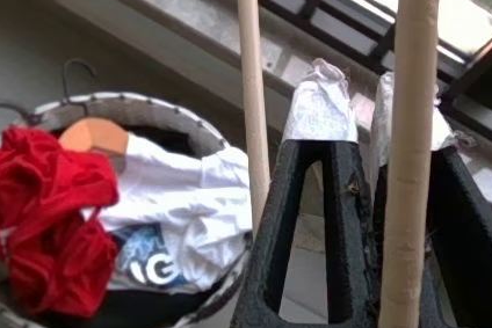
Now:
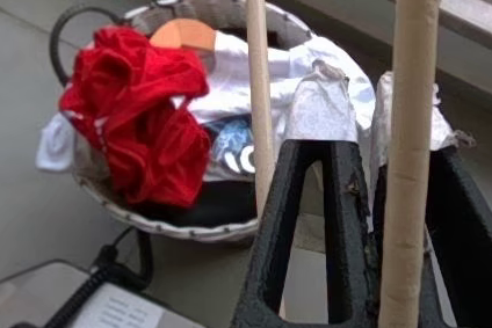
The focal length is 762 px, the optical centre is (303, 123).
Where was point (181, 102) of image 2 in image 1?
[90, 213]
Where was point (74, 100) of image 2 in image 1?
out of view
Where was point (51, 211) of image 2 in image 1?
out of view
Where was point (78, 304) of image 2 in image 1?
out of view
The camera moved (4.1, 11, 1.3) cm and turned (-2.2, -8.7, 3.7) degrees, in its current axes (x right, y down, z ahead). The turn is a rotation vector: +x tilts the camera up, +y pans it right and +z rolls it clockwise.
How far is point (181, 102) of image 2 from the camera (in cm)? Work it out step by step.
In image 1: (90, 213)
Lens distortion: small
Corrected for the turn = (90, 213) rotated by (2.2, 8.7, -3.7) degrees = (216, 191)
Disparity in y = 191 - 102 = 89 px
Pixels from centre = 191 - 123 = 68 px
Depth = (focal length * move down - pixels from centre * move ahead) / disparity = (762 * 11 - 68 * 1.3) / 89 = (8382 - 88.4) / 89 = 8293.6 / 89 = 93.2 cm
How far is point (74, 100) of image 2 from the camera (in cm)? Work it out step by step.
In image 1: out of view, so can't triangulate
Depth ~ 91.7 cm
